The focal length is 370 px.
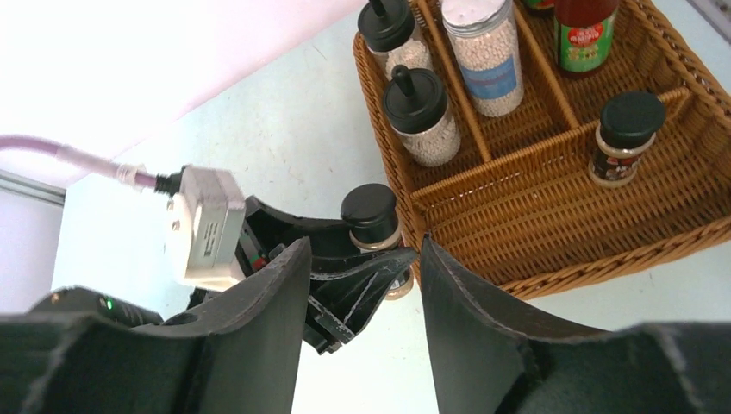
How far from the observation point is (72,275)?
2.357ft

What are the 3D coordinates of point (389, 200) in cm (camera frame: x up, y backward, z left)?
(0.5, -26.0, -1.4)

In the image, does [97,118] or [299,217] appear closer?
[299,217]

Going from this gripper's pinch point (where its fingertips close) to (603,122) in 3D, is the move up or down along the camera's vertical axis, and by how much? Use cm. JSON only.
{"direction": "up", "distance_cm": 8.2}

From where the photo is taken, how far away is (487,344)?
68 millimetres

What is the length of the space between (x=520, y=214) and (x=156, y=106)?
677 mm

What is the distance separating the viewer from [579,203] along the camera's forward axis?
0.367 meters

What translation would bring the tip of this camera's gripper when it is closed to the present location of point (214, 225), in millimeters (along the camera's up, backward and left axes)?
(8, -30, 73)

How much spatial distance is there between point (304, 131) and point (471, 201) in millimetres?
288

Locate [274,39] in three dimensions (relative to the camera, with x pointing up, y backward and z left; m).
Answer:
(0.290, -0.639, 0.162)

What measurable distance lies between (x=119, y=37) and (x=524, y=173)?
626mm

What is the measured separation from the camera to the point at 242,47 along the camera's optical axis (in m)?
0.637

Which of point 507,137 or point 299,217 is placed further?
point 507,137

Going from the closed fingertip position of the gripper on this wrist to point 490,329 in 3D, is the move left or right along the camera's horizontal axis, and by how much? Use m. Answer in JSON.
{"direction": "right", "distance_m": 0.024}

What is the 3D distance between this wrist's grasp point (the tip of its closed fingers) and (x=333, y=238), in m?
0.142

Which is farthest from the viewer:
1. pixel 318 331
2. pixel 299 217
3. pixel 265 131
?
pixel 265 131

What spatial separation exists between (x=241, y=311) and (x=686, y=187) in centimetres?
40.8

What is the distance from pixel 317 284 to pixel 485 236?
22.7 cm

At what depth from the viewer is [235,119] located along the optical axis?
0.657 m

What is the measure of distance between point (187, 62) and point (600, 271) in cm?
67.8

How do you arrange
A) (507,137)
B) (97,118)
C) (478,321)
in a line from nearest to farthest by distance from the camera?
(478,321) < (507,137) < (97,118)

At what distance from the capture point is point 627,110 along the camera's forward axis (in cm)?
27.7

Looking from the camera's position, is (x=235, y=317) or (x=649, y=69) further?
(x=649, y=69)

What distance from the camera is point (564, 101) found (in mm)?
355

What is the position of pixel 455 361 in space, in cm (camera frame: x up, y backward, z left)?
(-3.8, -9.1, -2.1)

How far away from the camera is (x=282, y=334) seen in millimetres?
94

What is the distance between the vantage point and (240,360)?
0.063 metres
